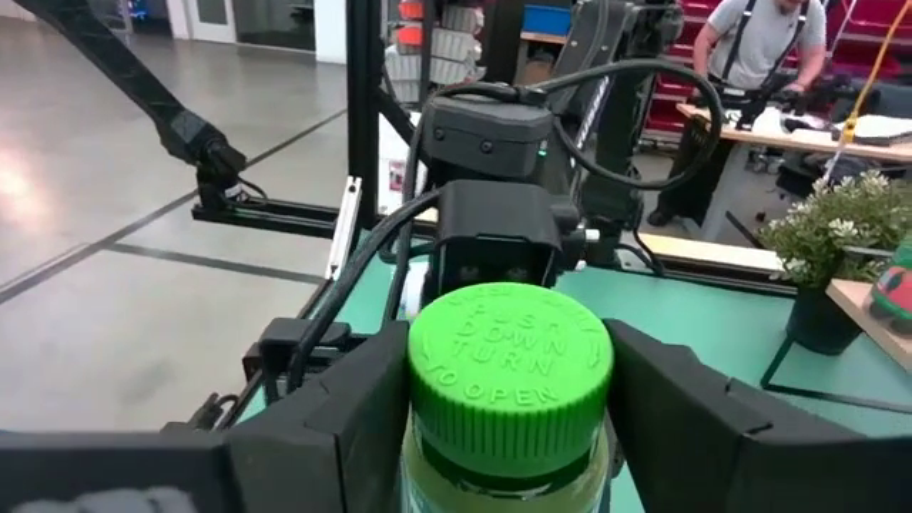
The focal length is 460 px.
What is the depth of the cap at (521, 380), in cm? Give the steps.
Physical size ≈ 3.7 cm
Edge pixels: (410, 371), (606, 388)
Size in pixels = √((606 − 410)² + (388 − 371)²) = 197 px
Depth = focal length × physical size ÷ size in pixels = 460 × 3.7 ÷ 197 = 8.6 cm
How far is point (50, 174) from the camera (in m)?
2.713
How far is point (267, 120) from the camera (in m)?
3.724
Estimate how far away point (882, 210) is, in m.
0.484
